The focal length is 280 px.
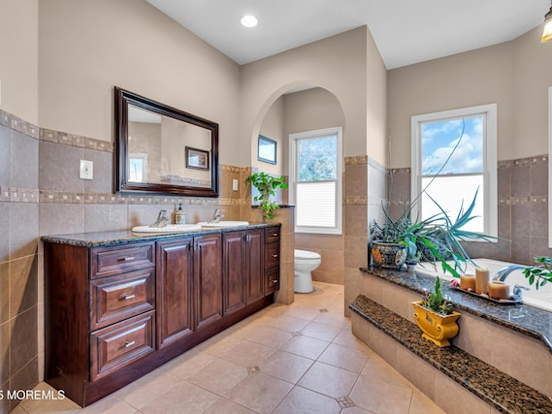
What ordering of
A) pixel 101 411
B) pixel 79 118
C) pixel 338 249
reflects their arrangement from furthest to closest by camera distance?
pixel 338 249, pixel 79 118, pixel 101 411

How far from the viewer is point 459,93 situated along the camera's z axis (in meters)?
3.06

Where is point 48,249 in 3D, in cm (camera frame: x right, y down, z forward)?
(-129, 24, 160)

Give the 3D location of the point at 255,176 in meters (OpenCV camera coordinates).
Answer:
(-0.22, -0.33, 3.05)

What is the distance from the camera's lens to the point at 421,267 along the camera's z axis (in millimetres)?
2568

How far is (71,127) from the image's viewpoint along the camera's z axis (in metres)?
1.76

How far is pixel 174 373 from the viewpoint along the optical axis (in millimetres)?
1748

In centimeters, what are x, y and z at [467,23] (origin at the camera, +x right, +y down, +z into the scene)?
(176, -169, 256)

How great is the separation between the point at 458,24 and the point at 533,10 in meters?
0.55

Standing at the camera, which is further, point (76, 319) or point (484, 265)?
point (484, 265)

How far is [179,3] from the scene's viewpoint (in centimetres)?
227

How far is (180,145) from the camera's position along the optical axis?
8.16ft

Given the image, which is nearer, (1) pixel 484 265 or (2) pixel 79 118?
(2) pixel 79 118

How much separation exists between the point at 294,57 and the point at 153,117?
161cm

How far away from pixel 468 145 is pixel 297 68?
206 cm

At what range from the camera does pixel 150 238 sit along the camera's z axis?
5.53 ft

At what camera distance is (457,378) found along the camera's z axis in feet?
4.40

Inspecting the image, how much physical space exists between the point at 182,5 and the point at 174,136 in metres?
1.05

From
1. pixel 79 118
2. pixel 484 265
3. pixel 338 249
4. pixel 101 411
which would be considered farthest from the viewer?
pixel 338 249

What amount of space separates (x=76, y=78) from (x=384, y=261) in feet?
8.80

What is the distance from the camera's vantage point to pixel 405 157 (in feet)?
11.0

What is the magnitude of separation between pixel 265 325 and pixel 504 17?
347 cm
